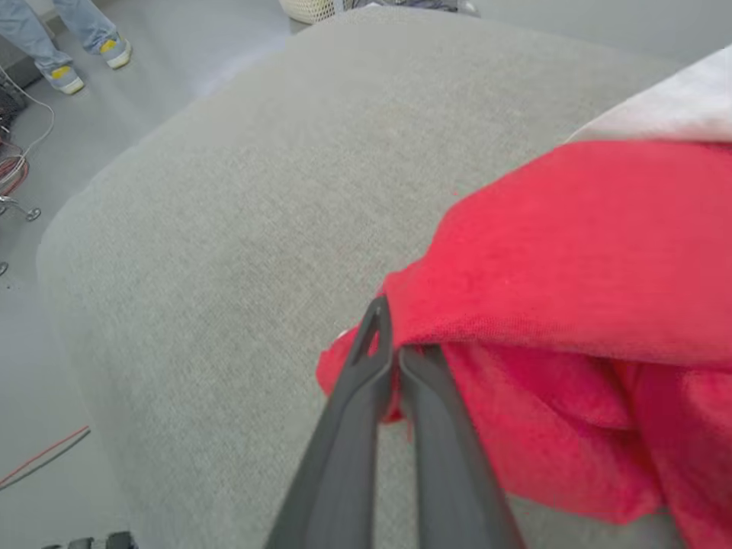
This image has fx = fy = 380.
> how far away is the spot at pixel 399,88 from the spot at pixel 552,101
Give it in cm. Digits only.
12.4
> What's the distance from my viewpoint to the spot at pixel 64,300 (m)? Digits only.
0.323
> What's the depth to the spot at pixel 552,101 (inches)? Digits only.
10.1
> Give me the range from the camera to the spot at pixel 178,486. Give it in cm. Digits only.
20.6
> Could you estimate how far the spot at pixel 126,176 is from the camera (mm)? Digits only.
380
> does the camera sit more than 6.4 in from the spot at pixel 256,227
Yes
